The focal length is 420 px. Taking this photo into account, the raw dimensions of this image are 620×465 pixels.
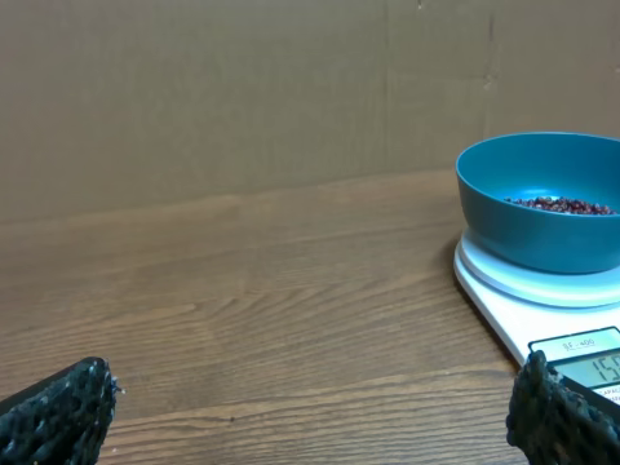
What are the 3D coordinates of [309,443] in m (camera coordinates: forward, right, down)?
(0.264, 0.000, 0.133)

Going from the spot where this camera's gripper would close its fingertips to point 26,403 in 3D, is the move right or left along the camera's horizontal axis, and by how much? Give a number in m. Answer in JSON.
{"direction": "left", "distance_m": 0.049}

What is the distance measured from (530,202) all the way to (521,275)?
11.9 centimetres

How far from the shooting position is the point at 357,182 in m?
0.605

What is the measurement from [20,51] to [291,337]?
0.483m

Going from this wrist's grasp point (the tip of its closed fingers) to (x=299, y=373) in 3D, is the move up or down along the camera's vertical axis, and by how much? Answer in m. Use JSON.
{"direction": "down", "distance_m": 0.072}

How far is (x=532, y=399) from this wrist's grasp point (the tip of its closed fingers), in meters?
0.047

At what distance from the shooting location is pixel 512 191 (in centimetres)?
41.8

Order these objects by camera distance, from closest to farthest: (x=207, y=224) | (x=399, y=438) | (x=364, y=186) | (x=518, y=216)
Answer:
1. (x=399, y=438)
2. (x=518, y=216)
3. (x=207, y=224)
4. (x=364, y=186)

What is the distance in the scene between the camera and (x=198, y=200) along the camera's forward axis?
60.6cm

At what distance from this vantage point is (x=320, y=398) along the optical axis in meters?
0.291

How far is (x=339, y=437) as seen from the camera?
0.868ft

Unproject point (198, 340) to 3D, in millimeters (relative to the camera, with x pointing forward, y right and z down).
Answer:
(356, -94, 91)

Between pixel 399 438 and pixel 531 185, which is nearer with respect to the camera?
pixel 399 438

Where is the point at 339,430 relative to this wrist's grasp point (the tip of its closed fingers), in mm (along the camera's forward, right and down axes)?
(173, 17, 94)

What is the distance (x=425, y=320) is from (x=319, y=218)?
21.4 centimetres

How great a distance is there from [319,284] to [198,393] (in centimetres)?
14.9

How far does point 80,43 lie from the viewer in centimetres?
51.3

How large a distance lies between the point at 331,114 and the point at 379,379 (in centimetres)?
39.0

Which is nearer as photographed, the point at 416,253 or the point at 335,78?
the point at 416,253

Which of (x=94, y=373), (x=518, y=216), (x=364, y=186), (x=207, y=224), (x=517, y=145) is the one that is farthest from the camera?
(x=364, y=186)

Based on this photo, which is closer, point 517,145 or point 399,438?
point 399,438

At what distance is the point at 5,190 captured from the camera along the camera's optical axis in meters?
0.588

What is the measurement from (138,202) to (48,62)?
0.204 m

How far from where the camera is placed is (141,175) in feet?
1.955

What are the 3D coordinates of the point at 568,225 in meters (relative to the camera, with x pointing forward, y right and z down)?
(0.277, 0.175, -0.005)

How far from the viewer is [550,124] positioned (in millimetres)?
617
